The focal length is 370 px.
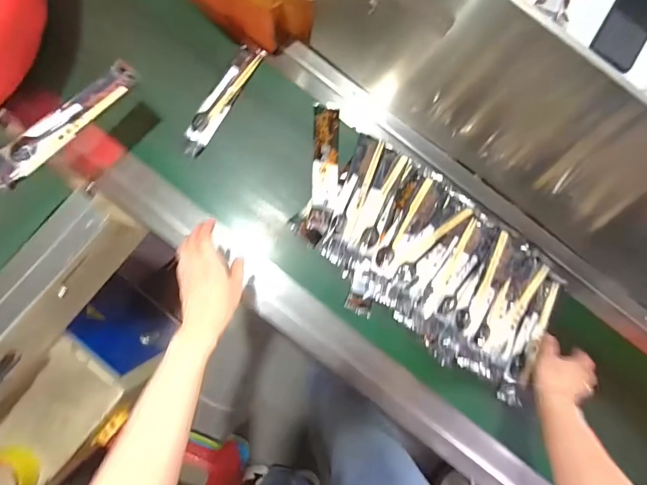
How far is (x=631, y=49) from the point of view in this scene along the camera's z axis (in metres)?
0.629

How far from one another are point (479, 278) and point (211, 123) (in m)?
0.565

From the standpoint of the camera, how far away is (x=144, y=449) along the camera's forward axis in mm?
340

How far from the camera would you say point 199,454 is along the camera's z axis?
1.003 m

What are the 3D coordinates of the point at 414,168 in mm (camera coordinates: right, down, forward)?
(171, -139, 693)

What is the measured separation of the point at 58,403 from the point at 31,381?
0.060 meters

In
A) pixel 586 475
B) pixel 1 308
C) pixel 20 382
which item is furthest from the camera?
pixel 20 382

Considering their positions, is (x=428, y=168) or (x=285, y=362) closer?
(x=428, y=168)

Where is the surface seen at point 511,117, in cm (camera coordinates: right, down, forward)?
(35.9, -24.0, 70.5)

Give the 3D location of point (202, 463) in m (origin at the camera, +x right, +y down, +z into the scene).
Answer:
(-0.325, 0.589, 0.979)

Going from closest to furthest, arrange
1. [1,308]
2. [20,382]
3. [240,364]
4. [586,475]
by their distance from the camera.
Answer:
1. [586,475]
2. [1,308]
3. [20,382]
4. [240,364]

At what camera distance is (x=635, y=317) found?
0.730m

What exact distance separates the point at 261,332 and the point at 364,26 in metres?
0.994

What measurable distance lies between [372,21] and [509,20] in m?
0.243

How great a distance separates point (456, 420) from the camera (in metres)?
0.650

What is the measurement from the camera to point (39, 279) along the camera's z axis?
1.578 feet

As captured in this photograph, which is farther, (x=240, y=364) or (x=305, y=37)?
(x=240, y=364)

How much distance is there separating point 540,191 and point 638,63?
0.807 ft

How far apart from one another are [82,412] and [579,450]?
738 millimetres

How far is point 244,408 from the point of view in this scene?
4.169 feet

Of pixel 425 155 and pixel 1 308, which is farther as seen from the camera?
pixel 425 155

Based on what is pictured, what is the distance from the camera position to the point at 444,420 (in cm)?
64.8

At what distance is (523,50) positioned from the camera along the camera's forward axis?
65.9cm
